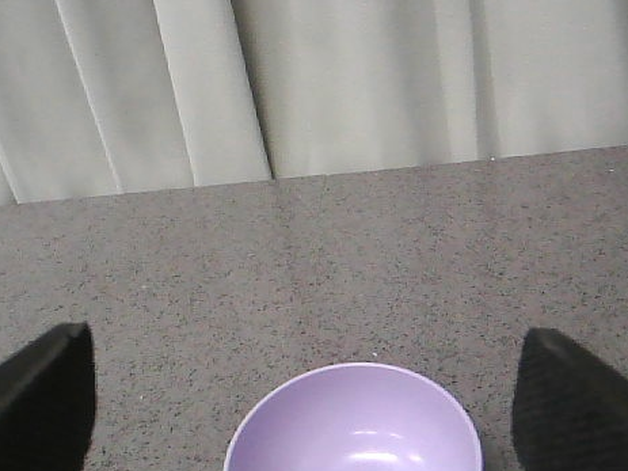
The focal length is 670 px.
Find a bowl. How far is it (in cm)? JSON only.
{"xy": [356, 459], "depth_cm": 39.5}
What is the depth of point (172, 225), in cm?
72.3
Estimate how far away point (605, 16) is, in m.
0.66
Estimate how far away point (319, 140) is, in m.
0.77
